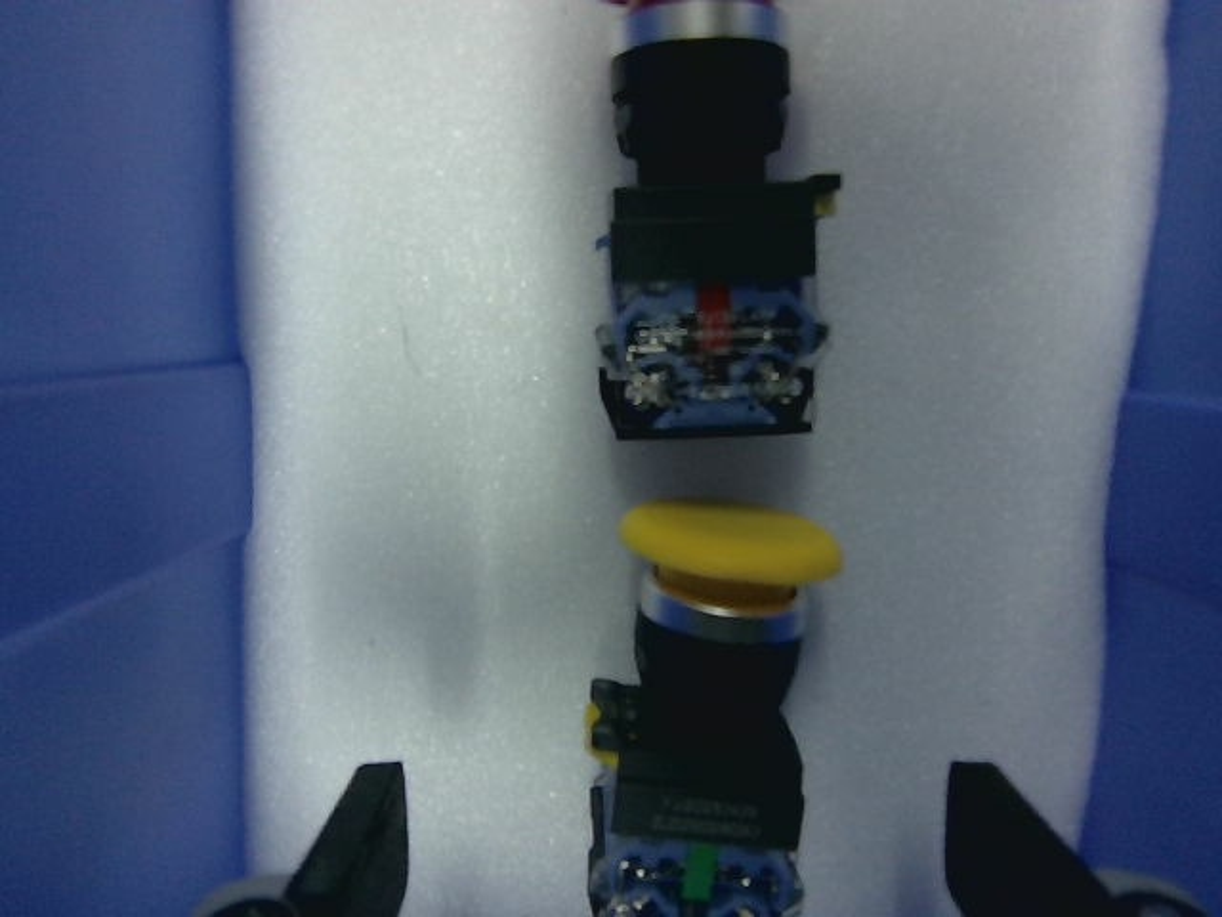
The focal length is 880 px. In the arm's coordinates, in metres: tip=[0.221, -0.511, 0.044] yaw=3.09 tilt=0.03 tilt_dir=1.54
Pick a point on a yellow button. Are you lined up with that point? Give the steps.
Yellow button: at (736, 543)
Spot straight below the gripper: (684, 778)
Error right in the picture ≈ 0.009 m
Error up in the picture ≈ 0.045 m
Picture right, in the arm's axes = (cos(yaw), sin(yaw)) = (cos(3.09), sin(3.09)) = (-0.999, 0.052)
Picture up, in the arm's axes = (-sin(yaw), cos(yaw)) = (-0.052, -0.999)
Move = error right * picture right + error up * picture up = 0.009 * (-0.999, 0.052) + 0.045 * (-0.052, -0.999) = (-0.011, -0.044) m
New position = tip + move = (0.221, -0.511) + (-0.011, -0.044) = (0.210, -0.555) m
Length of the move = sqrt((-0.011)^2 + (-0.044)^2) = 0.045 m
Lined up (within 0.02 m)? 0.045 >= 0.02, so no
